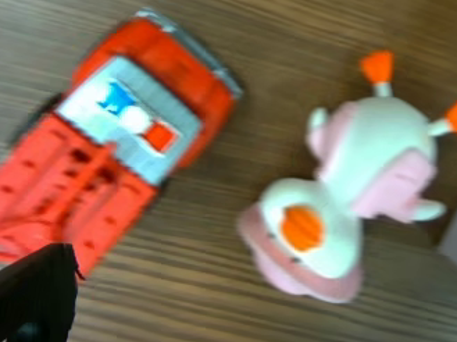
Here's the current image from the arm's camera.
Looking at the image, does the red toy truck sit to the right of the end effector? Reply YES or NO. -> NO.
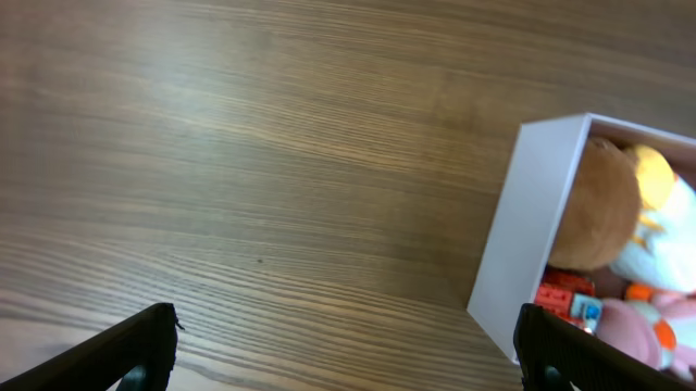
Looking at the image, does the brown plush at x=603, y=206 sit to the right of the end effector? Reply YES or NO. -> YES.
